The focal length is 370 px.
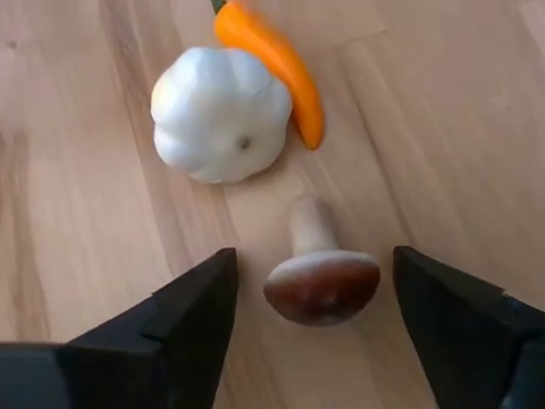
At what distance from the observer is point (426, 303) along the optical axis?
0.086 m

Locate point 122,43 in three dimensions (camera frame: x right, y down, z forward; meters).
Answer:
(-0.052, -0.055, 0.128)

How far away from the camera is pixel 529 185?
0.369 ft

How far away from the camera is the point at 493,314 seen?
0.214ft

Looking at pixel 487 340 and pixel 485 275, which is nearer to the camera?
pixel 487 340

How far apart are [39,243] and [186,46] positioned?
80mm

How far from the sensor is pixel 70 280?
0.362 ft

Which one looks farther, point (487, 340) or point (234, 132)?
point (234, 132)

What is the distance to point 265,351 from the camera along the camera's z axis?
10.4 centimetres

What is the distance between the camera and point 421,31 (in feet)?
0.413

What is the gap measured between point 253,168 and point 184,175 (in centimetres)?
2.6

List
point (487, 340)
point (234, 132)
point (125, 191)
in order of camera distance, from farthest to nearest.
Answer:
1. point (125, 191)
2. point (234, 132)
3. point (487, 340)

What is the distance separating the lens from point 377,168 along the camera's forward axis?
0.378 feet

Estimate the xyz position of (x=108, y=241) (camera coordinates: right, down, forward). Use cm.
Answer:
(-5.0, 1.1, 11.3)

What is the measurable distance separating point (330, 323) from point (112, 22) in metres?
0.124

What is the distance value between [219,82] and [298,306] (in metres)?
0.055

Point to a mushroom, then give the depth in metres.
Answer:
(320, 267), 0.081 metres

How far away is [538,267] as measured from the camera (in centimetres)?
10.7
